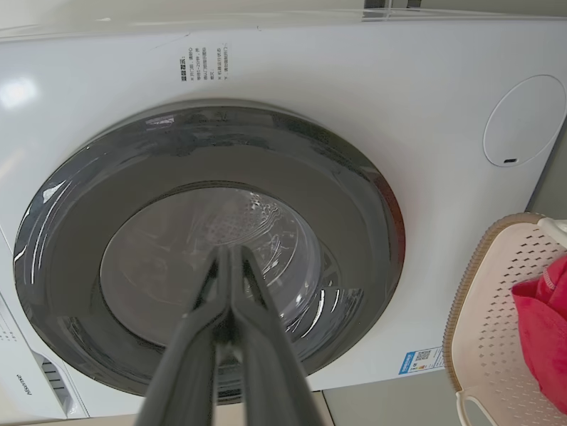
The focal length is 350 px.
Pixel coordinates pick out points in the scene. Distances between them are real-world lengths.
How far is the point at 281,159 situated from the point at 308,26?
0.437ft

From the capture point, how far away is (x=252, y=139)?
355 mm

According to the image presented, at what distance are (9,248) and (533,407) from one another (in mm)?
728

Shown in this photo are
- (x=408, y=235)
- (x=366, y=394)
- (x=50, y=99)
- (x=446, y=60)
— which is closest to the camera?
(x=50, y=99)

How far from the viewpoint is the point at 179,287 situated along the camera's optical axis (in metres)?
0.512

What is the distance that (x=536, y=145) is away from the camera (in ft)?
1.675

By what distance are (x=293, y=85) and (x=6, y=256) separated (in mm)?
415

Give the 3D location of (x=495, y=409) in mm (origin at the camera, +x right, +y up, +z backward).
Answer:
(287, -269, -507)

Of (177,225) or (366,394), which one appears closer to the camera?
(177,225)

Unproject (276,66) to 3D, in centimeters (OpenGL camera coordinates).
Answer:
(-0.9, 15.1, -36.9)

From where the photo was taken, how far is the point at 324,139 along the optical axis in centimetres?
37.3

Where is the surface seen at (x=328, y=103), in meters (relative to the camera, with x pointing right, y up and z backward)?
(0.048, 0.121, -0.404)

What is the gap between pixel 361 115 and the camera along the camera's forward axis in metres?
0.422

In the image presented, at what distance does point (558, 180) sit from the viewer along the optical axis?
53.7 cm

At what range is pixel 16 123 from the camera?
330 mm

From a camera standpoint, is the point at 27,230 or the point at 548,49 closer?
the point at 27,230

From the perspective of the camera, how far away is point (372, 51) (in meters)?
0.393

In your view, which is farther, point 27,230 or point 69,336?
point 69,336

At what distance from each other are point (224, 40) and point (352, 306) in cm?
38.5

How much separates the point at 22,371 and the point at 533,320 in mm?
761

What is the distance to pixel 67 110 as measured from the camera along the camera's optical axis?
0.334 meters

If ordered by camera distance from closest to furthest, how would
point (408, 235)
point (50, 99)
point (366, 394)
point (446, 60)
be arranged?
point (50, 99) → point (446, 60) → point (408, 235) → point (366, 394)

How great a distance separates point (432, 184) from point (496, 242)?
10.2 centimetres
